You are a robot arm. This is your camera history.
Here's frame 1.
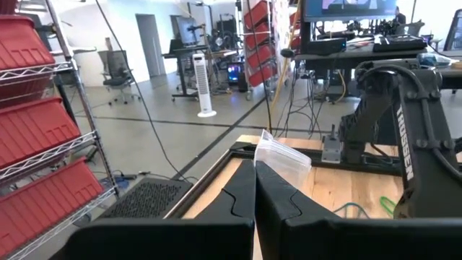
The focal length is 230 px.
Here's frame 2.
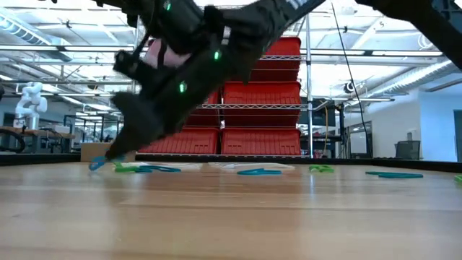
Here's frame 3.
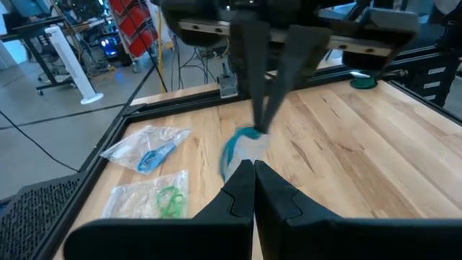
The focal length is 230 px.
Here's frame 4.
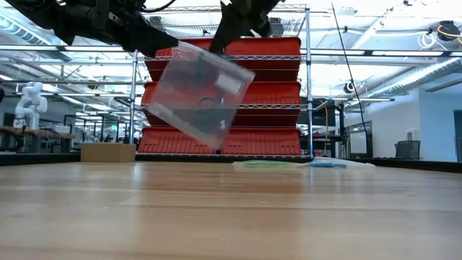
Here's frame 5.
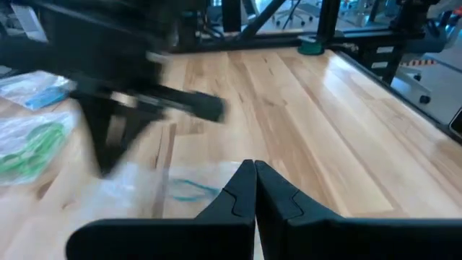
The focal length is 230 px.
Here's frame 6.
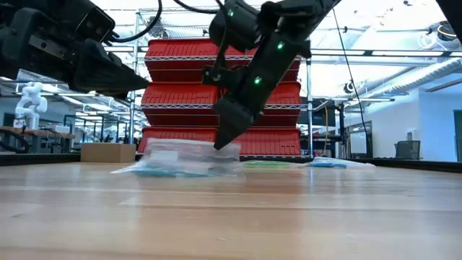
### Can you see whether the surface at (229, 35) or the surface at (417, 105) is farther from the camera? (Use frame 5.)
surface at (229, 35)

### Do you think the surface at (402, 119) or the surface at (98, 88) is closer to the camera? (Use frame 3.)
surface at (402, 119)

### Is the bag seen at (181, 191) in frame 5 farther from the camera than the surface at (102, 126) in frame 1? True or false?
false

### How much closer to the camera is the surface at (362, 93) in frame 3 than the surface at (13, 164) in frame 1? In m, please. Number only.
0.30

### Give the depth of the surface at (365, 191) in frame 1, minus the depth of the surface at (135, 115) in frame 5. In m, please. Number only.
0.37

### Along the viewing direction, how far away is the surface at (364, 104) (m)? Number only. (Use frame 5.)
0.37

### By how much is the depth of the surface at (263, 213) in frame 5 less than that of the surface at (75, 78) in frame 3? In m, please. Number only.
2.85

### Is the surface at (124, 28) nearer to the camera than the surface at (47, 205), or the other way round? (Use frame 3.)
surface at (47, 205)

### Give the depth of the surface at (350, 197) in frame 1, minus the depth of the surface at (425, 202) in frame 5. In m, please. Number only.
0.32

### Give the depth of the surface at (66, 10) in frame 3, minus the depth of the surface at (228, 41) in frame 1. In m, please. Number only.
-1.18

